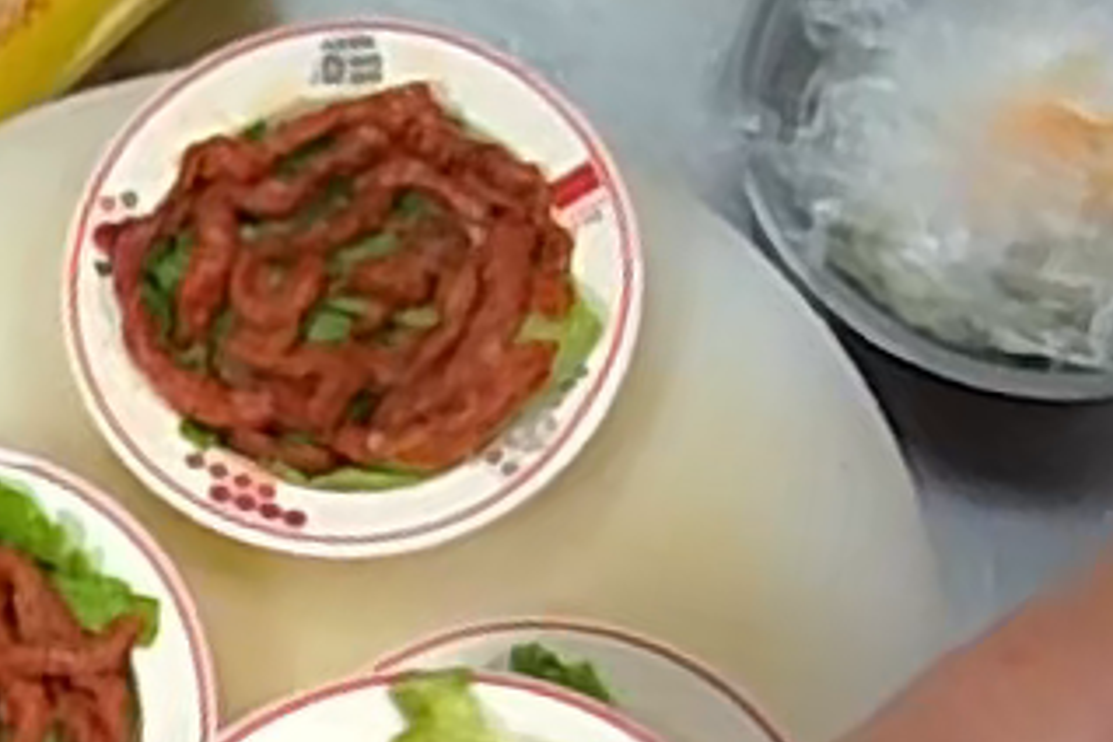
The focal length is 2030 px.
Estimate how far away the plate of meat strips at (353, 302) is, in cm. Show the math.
Edge pixels: (63, 294), (646, 294)
True size ≈ 16.7 cm
Size in pixels = 646 − 63 = 583 px
Depth = focal length × true size ÷ size in pixels = 2030 × 16.7 ÷ 583 = 58.1 cm
